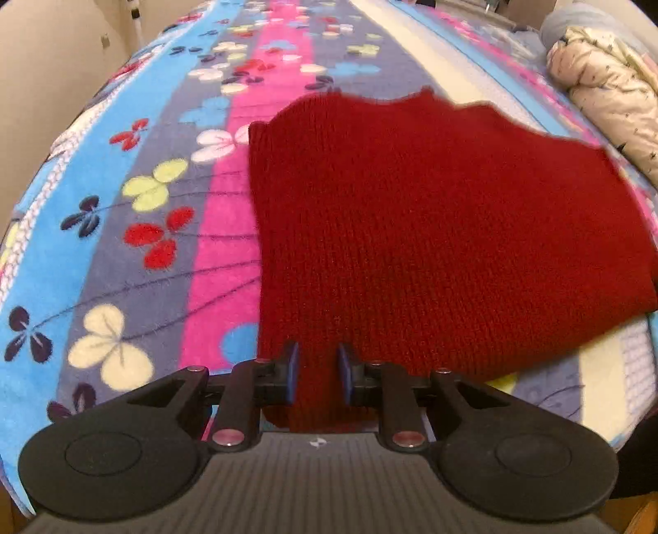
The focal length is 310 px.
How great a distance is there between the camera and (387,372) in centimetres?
9.5

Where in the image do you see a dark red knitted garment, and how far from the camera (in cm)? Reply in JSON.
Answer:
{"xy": [432, 229], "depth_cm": 20.4}

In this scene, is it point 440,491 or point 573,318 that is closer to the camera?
point 440,491

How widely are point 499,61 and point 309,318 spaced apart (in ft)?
3.216

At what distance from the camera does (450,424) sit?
69mm

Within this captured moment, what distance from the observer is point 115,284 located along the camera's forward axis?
193mm

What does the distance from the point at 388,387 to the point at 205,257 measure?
0.557 ft

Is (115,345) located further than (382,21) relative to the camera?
No

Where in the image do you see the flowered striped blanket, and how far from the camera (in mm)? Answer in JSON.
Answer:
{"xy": [136, 229], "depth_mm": 220}

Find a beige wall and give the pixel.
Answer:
(49, 61)

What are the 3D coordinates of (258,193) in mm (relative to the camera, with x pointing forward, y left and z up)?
(224, 47, 61)

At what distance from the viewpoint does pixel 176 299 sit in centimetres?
19.3

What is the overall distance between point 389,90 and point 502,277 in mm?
330

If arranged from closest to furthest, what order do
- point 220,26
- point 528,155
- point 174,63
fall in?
point 528,155
point 174,63
point 220,26

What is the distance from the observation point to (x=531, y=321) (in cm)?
17.1

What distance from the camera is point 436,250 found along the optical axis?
0.195 m

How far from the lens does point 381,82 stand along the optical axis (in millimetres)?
394

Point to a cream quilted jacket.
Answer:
(608, 95)

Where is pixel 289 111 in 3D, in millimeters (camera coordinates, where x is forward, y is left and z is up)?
(258, 28, 153)

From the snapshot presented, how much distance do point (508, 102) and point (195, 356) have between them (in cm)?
63.7

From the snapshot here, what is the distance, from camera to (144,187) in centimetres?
24.5
